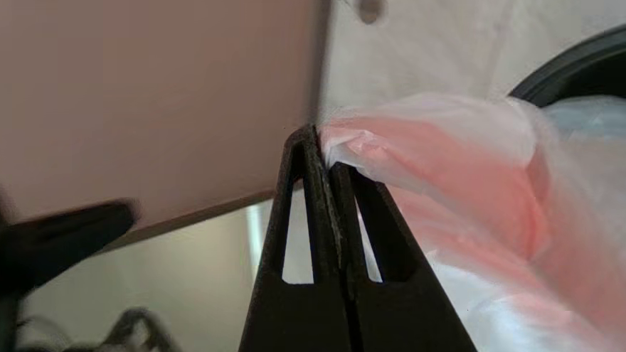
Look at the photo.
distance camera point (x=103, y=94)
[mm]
594 millimeters.
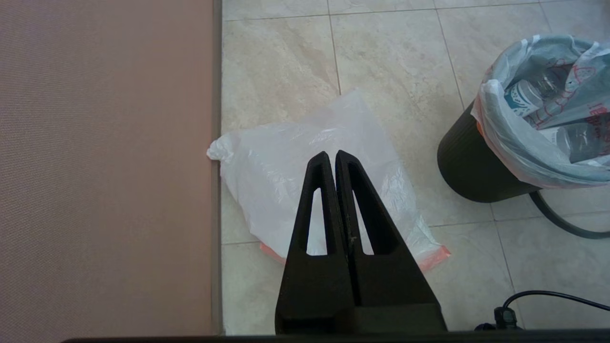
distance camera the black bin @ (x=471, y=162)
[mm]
581 millimeters.
